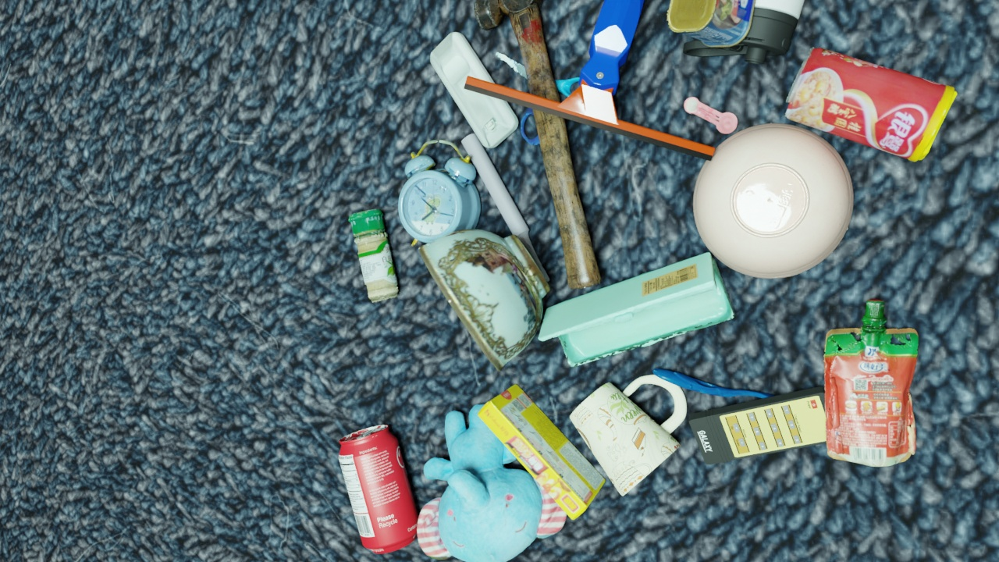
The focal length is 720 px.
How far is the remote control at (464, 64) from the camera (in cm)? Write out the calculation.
Edges: (441, 41), (504, 140)
True size across the line of sight ≈ 13.1 cm
Size in the image = √((504 − 441)² + (140 − 41)²) = 117 px
Distance = focal length × true size ÷ size in the image = 720 × 13.1 ÷ 117 = 80.6 cm
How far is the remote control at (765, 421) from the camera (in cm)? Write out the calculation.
Edges: (696, 439), (825, 412)
True size across the line of sight ≈ 13.3 cm
Size in the image = √((825 − 696)² + (439 − 412)²) = 132 px
Distance = focal length × true size ÷ size in the image = 720 × 13.3 ÷ 132 = 72.5 cm
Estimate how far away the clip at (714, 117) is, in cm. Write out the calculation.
Edges: (683, 103), (737, 126)
True size across the line of sight ≈ 5.8 cm
Size in the image = √((737 − 683)² + (126 − 103)²) = 59 px
Distance = focal length × true size ÷ size in the image = 720 × 5.8 ÷ 59 = 70.8 cm
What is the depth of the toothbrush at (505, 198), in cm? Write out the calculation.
Edges: (466, 135), (545, 276)
True size across the line of sight ≈ 18.2 cm
Size in the image = √((545 − 466)² + (276 − 135)²) = 162 px
Distance = focal length × true size ÷ size in the image = 720 × 18.2 ÷ 162 = 80.9 cm
